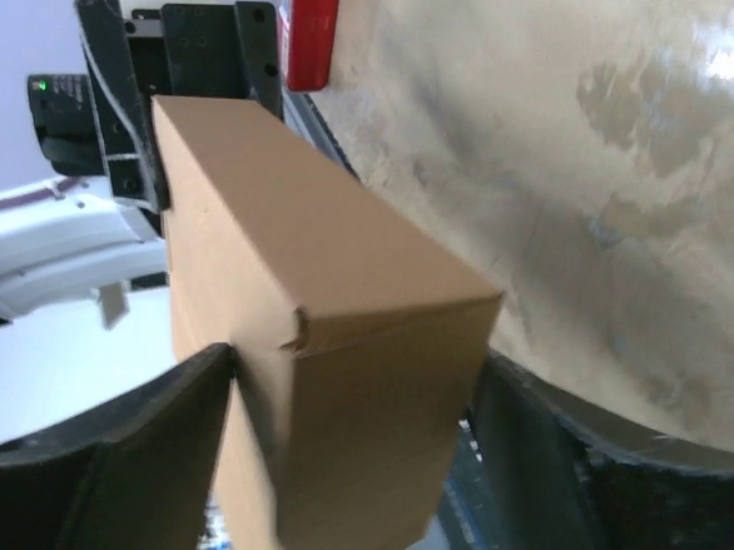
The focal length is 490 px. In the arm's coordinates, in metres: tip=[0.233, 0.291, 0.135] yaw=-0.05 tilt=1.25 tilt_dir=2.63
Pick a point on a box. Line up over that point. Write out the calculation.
Box: at (357, 323)
Going straight down, the gripper lands at: (652, 286)
Gap right in the image ~ 0.044 m (as if seen from straight overhead; perspective puts the point's pixel left of the landing spot)
Gap up in the image ~ 0.034 m (as if seen from straight overhead; perspective puts the point's pixel below the landing spot)
Image right, in the arm's axes = (cos(yaw), sin(yaw)) = (cos(-0.05), sin(-0.05)) = (0.999, -0.050)
Image up, in the arm's axes = (-sin(yaw), cos(yaw)) = (0.050, 0.999)
Move = gap right * image right + gap up * image up = 0.044 * (0.999, -0.050) + 0.034 * (0.050, 0.999) = (0.046, 0.032) m
Target = tip + move = (0.233, 0.291) + (0.046, 0.032) = (0.279, 0.323) m
Distance to move = sqrt(0.046**2 + 0.032**2) = 0.056 m
Lined up before moving (within 0.02 m)? 0.056 >= 0.02, so no
